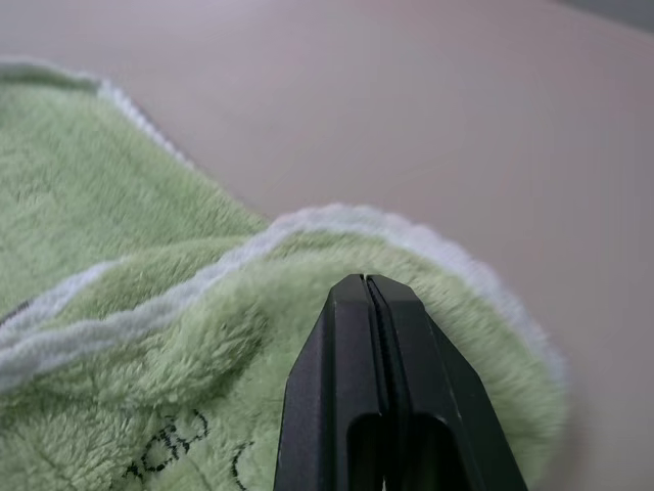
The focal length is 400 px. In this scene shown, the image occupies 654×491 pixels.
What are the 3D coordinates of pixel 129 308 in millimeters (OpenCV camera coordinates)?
(-51, 17, 107)

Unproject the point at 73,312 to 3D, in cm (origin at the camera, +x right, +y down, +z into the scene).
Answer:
(-6.5, 1.8, 10.5)

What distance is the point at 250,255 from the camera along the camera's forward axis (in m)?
0.117

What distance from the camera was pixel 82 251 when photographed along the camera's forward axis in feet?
0.458

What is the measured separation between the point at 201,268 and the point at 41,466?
6.0 cm

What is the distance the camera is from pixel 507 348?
0.099 meters

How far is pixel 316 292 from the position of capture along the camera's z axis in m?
0.100

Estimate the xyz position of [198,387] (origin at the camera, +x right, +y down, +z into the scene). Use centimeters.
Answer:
(-3.0, 3.5, 9.8)

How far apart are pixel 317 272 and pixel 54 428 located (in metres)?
0.074

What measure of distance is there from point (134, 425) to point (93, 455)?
0.011 metres

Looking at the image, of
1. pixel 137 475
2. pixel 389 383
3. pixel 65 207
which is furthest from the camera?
pixel 65 207

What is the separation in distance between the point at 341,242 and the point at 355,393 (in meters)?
0.061

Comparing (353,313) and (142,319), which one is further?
(142,319)

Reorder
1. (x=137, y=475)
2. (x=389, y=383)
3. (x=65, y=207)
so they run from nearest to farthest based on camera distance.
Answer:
1. (x=389, y=383)
2. (x=137, y=475)
3. (x=65, y=207)

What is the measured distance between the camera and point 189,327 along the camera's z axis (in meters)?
0.099

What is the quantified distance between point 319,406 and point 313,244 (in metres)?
0.062

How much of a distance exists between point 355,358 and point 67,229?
0.438ft

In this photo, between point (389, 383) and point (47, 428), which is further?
point (47, 428)

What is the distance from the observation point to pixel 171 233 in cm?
14.8

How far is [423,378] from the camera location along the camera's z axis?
6.3 centimetres

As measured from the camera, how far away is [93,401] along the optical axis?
0.097 meters

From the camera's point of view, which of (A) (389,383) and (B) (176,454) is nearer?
(A) (389,383)

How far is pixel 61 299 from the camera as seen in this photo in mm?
109
